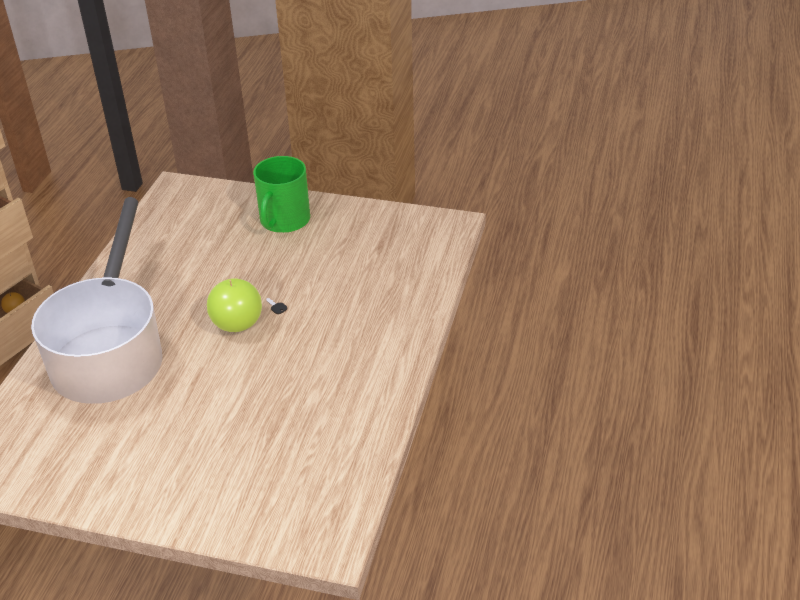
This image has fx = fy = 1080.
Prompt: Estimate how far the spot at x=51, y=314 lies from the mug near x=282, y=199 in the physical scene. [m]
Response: 0.42m

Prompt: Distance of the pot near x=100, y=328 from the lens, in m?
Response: 1.65m

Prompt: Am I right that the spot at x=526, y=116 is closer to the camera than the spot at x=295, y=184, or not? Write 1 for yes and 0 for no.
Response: 0

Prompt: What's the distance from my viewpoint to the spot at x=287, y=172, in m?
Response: 1.86m

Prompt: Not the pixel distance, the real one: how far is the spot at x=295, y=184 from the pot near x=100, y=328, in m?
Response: 0.39m

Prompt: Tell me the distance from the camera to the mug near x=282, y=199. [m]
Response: 1.79m

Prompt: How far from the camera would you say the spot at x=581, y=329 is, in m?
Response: 2.97m

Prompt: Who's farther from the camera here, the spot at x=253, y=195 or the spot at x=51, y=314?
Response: the spot at x=253, y=195

